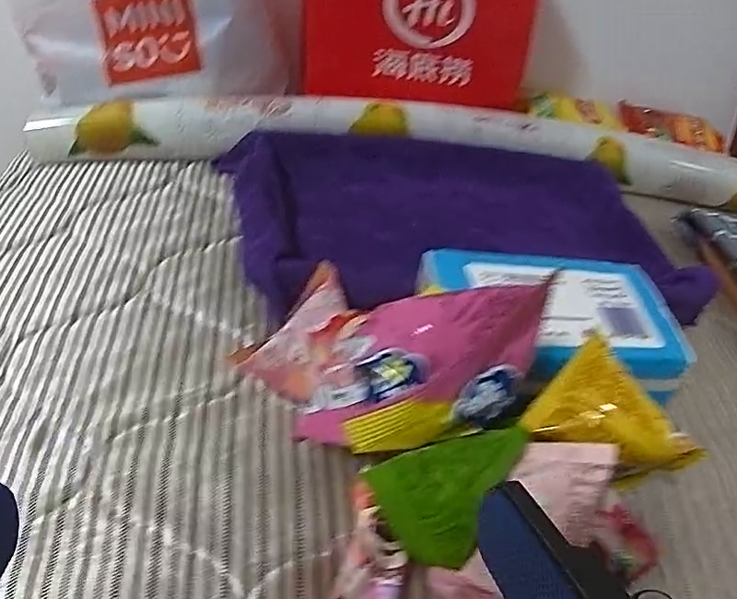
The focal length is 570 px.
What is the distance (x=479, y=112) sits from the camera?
52.0cm

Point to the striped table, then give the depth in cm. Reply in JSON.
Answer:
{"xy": [91, 385], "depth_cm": 28.8}

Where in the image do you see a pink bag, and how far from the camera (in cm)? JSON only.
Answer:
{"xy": [432, 348], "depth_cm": 21.0}

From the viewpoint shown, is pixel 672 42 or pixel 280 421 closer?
pixel 280 421

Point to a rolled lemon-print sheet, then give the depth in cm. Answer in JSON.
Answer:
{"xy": [395, 123], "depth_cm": 50.0}

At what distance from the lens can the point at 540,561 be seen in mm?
88

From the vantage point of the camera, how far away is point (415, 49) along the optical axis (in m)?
0.513

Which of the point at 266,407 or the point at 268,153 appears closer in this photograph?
the point at 266,407

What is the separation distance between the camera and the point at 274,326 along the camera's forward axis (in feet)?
1.140

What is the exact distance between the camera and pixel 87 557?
8.34 inches

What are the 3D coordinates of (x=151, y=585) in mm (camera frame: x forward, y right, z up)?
(209, -89, -124)

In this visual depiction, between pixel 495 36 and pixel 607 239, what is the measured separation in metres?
0.220

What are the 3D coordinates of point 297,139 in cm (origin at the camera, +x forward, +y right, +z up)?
(48.4, -5.9, 14.1)

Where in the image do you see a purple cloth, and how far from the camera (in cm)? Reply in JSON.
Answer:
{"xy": [441, 201], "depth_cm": 49.4}

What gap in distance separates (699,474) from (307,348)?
260mm

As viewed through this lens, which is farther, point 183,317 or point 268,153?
point 268,153

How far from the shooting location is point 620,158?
1.810 ft

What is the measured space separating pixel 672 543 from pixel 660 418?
89 millimetres

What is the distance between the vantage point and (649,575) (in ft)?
0.814

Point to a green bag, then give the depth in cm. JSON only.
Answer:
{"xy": [437, 496], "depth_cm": 21.8}

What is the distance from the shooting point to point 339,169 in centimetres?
49.5

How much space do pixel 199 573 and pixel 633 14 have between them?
0.774 meters

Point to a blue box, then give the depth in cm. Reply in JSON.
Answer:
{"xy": [579, 302], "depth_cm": 31.3}
